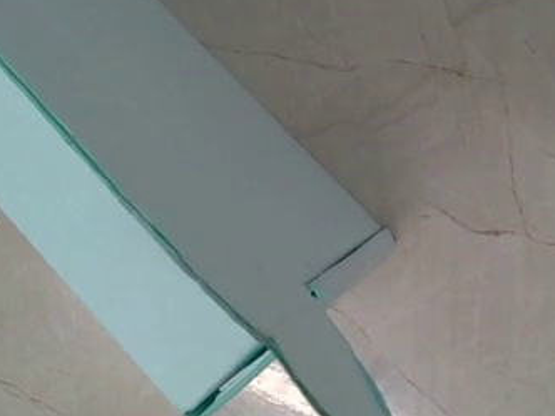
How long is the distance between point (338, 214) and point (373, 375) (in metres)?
0.06

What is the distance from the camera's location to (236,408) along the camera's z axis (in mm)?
249

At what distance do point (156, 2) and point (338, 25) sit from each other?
68mm

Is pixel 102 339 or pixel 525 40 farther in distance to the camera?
pixel 102 339

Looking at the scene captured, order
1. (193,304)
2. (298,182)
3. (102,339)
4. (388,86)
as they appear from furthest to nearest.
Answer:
1. (102,339)
2. (388,86)
3. (298,182)
4. (193,304)

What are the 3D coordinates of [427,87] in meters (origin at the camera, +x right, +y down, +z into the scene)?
(0.050, -0.040, 0.218)

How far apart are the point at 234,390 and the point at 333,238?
63mm

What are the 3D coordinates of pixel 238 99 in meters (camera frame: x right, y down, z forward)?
(-0.013, -0.037, 0.222)

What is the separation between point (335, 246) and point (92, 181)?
7.3 centimetres

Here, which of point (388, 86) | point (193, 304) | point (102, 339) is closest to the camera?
point (193, 304)

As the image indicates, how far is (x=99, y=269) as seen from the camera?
0.471 ft

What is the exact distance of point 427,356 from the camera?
0.740ft

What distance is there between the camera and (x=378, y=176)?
22.6 centimetres

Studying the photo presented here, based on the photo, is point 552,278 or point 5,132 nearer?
point 5,132

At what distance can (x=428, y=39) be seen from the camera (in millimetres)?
217

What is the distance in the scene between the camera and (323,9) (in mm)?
226

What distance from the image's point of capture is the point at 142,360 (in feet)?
0.47

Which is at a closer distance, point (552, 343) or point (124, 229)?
point (124, 229)

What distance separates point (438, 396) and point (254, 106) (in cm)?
12.0

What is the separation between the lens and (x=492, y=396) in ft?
0.72

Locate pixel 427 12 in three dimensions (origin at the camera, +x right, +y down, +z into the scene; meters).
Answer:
(0.050, -0.065, 0.216)

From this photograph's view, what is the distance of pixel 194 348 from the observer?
13.9 cm

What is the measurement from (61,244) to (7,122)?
3.0cm
